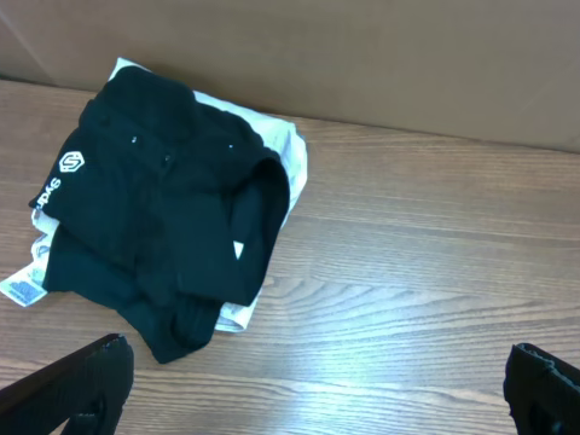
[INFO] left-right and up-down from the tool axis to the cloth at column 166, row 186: 0.151 m to the left, then 0.066 m down
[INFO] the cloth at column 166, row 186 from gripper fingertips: 0.327 m
